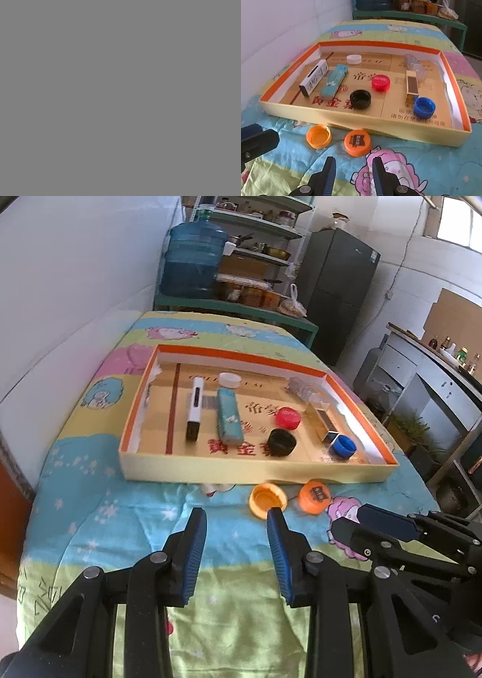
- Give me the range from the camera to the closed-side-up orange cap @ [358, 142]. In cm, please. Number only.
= 15.6
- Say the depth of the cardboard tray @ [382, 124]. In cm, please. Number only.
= 15.7
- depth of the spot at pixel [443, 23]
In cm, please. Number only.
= 81.2
